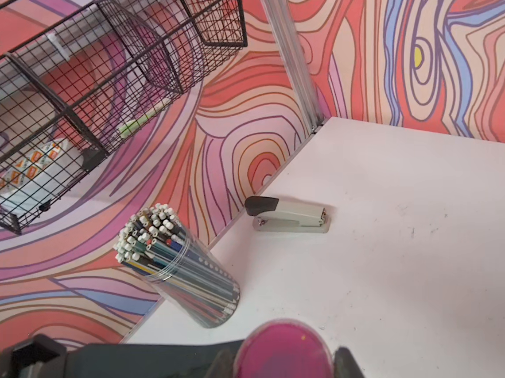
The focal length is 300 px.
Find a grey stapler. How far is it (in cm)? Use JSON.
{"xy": [278, 214], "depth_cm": 51.3}
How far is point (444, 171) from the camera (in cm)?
49.1
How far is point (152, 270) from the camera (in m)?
0.365
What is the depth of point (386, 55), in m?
0.547
